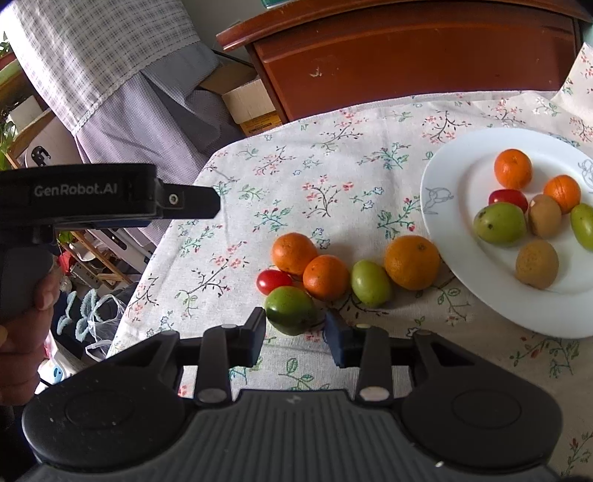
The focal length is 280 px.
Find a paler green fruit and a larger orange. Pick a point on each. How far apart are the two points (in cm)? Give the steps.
Paler green fruit: pixel (371, 284), depth ≈ 15.5 cm
Larger orange: pixel (412, 263), depth ≈ 14.4 cm
Gap in the image plane ≈ 2.5 cm
Depth gap = 15.5 − 14.4 = 1.1 cm
Distance = √(gap in the image plane² + depth gap²) = √(2.5² + 1.1²) = 2.7 cm
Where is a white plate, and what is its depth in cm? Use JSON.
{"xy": [456, 237], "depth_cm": 15.5}
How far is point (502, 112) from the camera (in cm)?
22.4
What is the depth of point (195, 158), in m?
0.491
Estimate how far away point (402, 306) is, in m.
0.157
